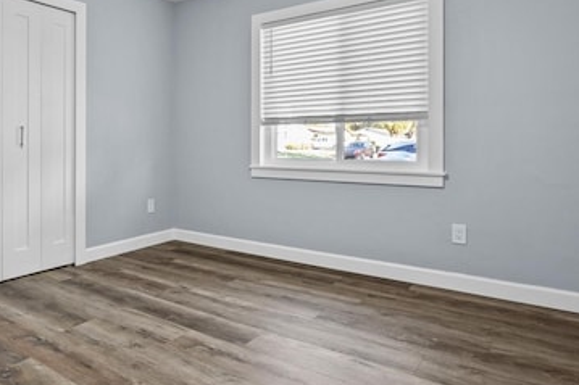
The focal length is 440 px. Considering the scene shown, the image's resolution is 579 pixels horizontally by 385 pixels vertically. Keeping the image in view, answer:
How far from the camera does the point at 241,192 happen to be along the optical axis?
425cm

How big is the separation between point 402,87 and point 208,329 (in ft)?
7.31

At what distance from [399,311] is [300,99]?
1.87 metres

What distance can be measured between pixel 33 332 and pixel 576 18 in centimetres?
363

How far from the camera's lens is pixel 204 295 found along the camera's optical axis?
3034 mm

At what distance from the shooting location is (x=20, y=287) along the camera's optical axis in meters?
2.95

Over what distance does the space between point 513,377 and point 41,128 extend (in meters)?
3.29

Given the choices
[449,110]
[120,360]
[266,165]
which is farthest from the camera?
[266,165]

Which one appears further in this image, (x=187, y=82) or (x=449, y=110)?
(x=187, y=82)

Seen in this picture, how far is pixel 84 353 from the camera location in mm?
2106

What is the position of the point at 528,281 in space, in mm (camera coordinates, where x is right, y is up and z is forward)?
(1442, -527, 3241)

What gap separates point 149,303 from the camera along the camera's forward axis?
282cm

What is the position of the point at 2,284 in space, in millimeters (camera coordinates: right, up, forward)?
(-2092, -683, 2986)

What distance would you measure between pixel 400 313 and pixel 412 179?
1003 millimetres

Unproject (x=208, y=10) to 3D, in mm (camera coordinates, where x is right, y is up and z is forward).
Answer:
(-818, 1851, 4258)

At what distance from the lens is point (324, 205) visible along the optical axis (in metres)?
3.86

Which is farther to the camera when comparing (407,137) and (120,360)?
(407,137)

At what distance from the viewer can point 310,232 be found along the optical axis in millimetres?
3946

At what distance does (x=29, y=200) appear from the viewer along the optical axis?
3.17m

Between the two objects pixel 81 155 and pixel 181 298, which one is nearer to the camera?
pixel 181 298

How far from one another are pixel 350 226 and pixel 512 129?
1298 millimetres

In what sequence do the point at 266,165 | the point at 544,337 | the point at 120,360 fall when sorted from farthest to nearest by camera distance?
the point at 266,165, the point at 544,337, the point at 120,360

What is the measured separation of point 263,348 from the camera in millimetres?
2341
